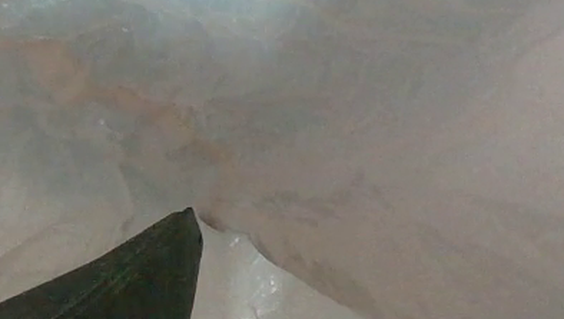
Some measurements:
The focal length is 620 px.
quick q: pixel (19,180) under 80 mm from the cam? no
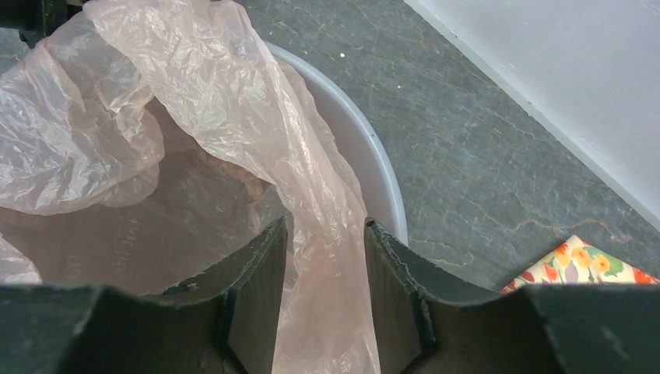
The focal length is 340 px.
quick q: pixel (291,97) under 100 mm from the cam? no
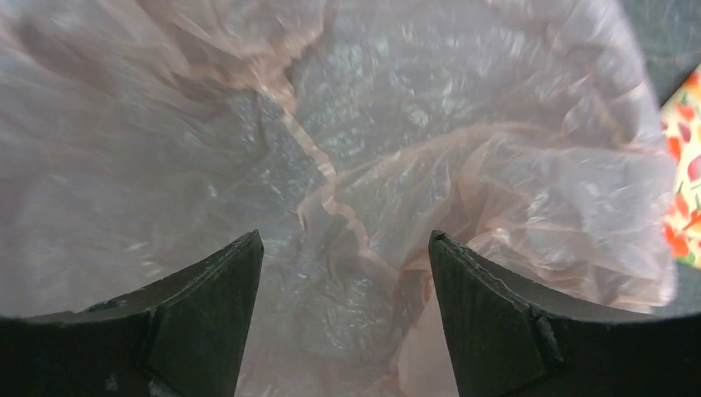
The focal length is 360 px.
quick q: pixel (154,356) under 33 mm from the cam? no
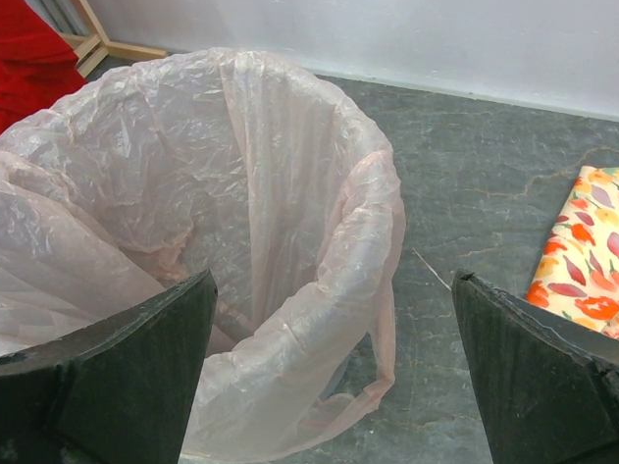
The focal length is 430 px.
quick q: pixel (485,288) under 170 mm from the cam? yes
